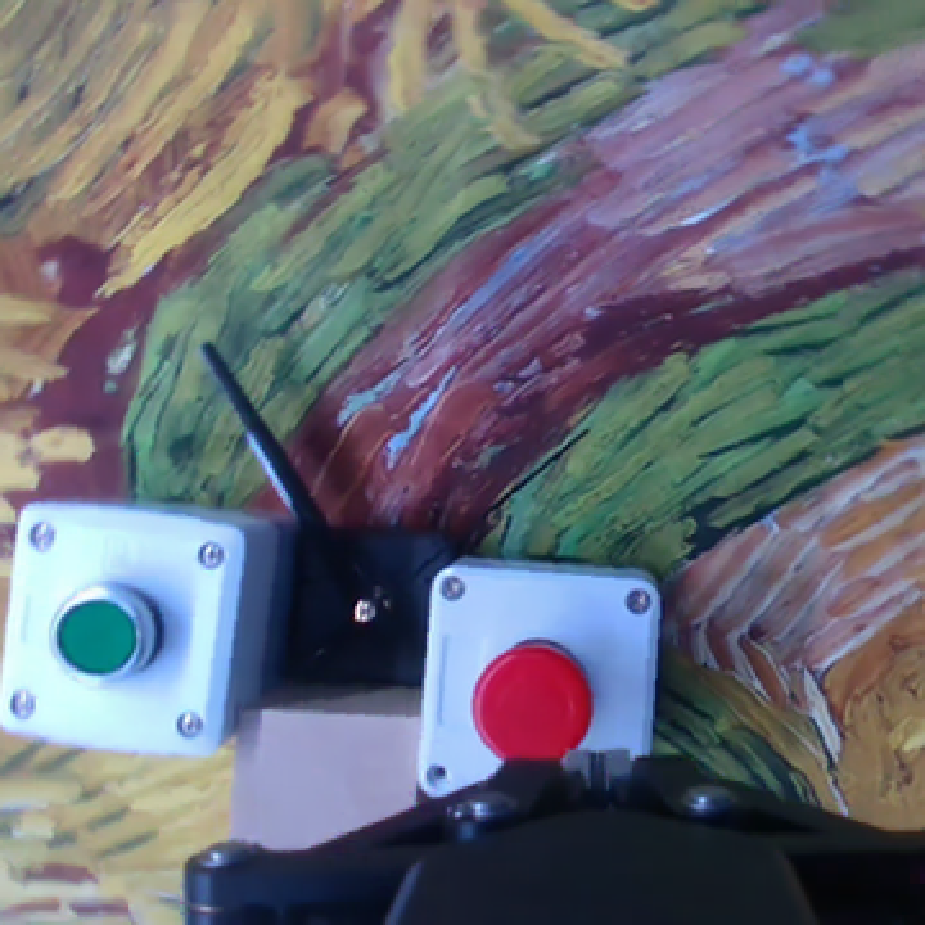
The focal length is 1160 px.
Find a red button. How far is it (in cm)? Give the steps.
Location: (530, 700)
Edge pixels: (474, 702), (592, 702)
Apparent size = 592 - 474 = 118 px
Real size: about 3.3 cm
Depth = focal length * real size / apparent size = 1160 * 3.3 / 118 = 32.4 cm
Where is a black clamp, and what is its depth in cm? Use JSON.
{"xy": [361, 607], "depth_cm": 39.7}
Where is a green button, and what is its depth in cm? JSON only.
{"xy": [98, 633], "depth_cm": 34.3}
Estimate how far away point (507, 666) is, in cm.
32.8
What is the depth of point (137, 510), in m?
0.36
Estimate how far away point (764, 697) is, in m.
0.42
